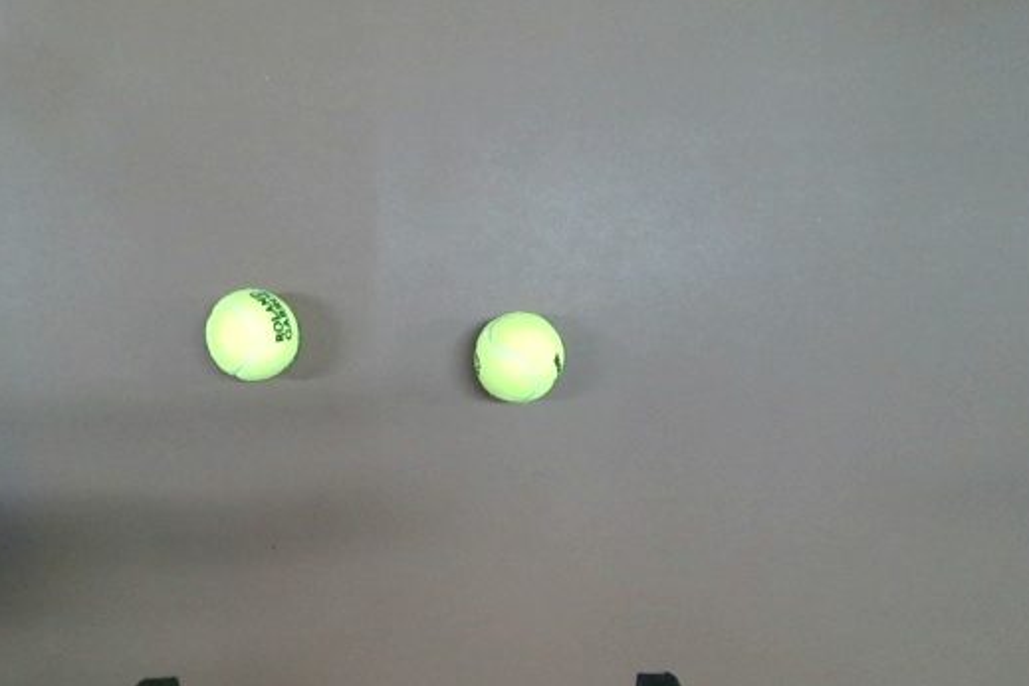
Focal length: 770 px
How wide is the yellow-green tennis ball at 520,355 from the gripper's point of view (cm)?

6.6 centimeters.

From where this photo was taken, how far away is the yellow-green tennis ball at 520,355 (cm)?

56.1 centimeters.

